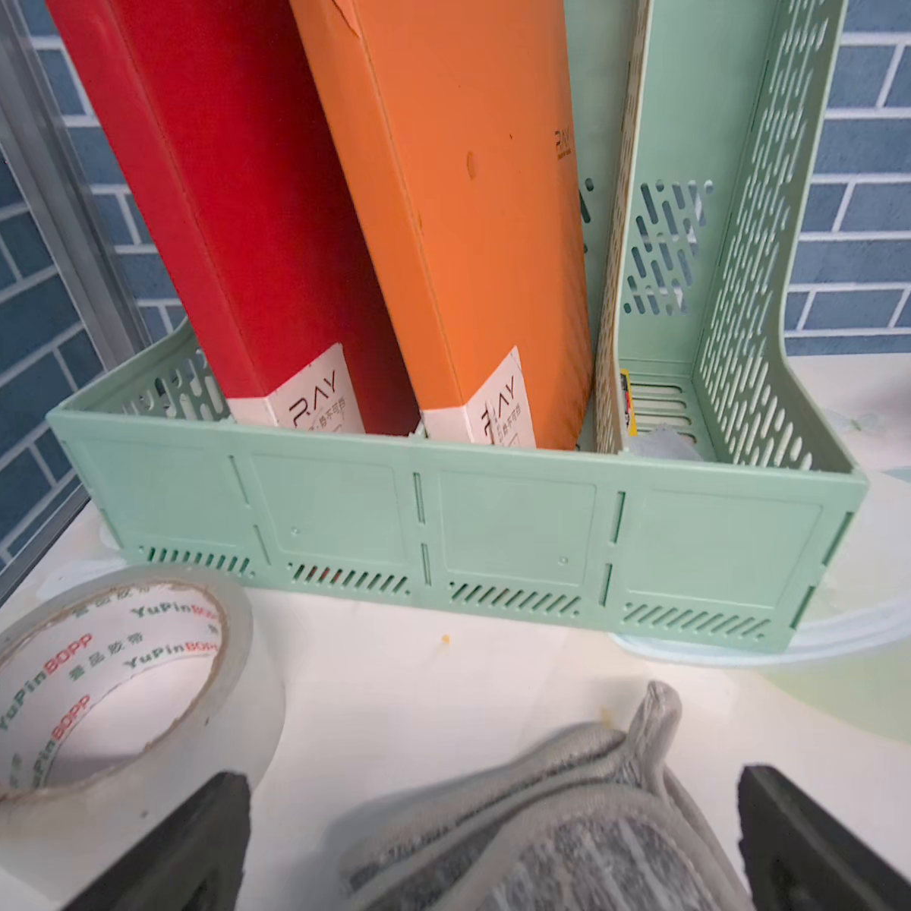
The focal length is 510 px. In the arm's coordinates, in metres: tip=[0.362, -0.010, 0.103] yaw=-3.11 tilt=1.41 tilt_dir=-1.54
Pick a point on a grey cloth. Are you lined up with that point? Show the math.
Grey cloth: at (553, 836)
Where the gripper would land, going straight down: (496, 902)
Offset right in the image ≈ 0.018 m
Offset up in the image ≈ 0.016 m
Image right, in the arm's axes = (cos(yaw), sin(yaw)) = (cos(-3.11), sin(-3.11)) = (-1.000, -0.032)
Image up, in the arm's axes = (-sin(yaw), cos(yaw)) = (0.032, -1.000)
Move = offset right * image right + offset up * image up = 0.018 * (-1.000, -0.032) + 0.016 * (0.032, -1.000) = (-0.017, -0.017) m
New position = tip + move = (0.362, -0.010) + (-0.017, -0.017) = (0.345, -0.027) m
Length of the move = sqrt((-0.017)^2 + (-0.017)^2) = 0.024 m
Lined up (within 0.02 m)? 0.024 >= 0.02, so no
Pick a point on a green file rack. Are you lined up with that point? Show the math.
Green file rack: at (490, 520)
Where the gripper would land, going straight down: (496, 902)
Offset right in the image ≈ -0.003 m
Offset up in the image ≈ 0.109 m
Image right, in the arm's axes = (cos(yaw), sin(yaw)) = (cos(-3.11), sin(-3.11)) = (-1.000, -0.032)
Image up, in the arm's axes = (-sin(yaw), cos(yaw)) = (0.032, -1.000)
Move = offset right * image right + offset up * image up = -0.003 * (-1.000, -0.032) + 0.109 * (0.032, -1.000) = (0.006, -0.109) m
New position = tip + move = (0.362, -0.010) + (0.006, -0.109) = (0.368, -0.119) m
Length of the move = sqrt(0.006^2 + (-0.109)^2) = 0.109 m
Lined up (within 0.02 m)? 0.109 >= 0.02, so no
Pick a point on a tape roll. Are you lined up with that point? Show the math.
Tape roll: at (96, 693)
Where the gripper would land, going straight down: (496, 902)
Offset right in the image ≈ -0.158 m
Offset up in the image ≈ 0.068 m
Image right, in the arm's axes = (cos(yaw), sin(yaw)) = (cos(-3.11), sin(-3.11)) = (-1.000, -0.032)
Image up, in the arm's axes = (-sin(yaw), cos(yaw)) = (0.032, -1.000)
Move = offset right * image right + offset up * image up = -0.158 * (-1.000, -0.032) + 0.068 * (0.032, -1.000) = (0.160, -0.063) m
New position = tip + move = (0.362, -0.010) + (0.160, -0.063) = (0.522, -0.073) m
Length of the move = sqrt(0.160^2 + (-0.063)^2) = 0.172 m
Lined up (within 0.02 m)? 0.172 >= 0.02, so no
